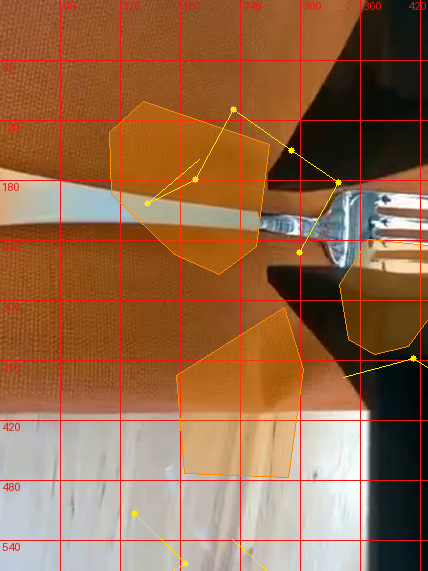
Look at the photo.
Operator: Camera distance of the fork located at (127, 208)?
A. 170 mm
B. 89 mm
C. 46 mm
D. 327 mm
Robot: B
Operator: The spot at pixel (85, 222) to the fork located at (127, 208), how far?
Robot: 9 mm
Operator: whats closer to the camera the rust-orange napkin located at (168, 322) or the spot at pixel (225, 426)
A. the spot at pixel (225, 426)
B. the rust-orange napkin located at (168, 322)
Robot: B
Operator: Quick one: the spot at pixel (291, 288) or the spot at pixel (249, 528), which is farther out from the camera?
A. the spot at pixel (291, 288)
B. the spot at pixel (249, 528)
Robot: B
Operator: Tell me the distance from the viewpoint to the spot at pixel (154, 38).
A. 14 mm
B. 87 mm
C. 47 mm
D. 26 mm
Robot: B
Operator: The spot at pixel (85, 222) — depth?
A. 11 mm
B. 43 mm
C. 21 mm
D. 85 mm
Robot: D
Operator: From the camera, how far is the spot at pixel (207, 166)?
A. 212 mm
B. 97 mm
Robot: B
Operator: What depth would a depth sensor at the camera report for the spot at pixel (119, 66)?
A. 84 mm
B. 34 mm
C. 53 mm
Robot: A
